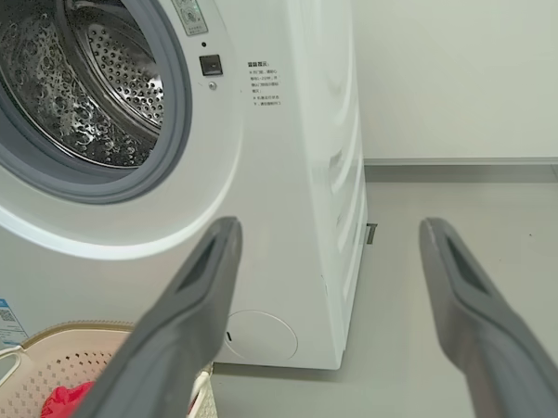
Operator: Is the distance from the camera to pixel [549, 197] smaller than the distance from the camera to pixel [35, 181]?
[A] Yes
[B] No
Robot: B
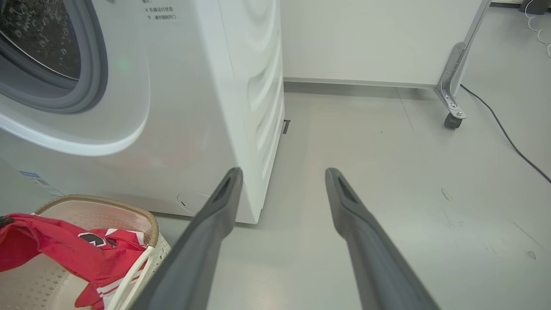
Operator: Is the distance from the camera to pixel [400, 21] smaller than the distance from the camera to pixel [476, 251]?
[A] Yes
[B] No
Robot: B
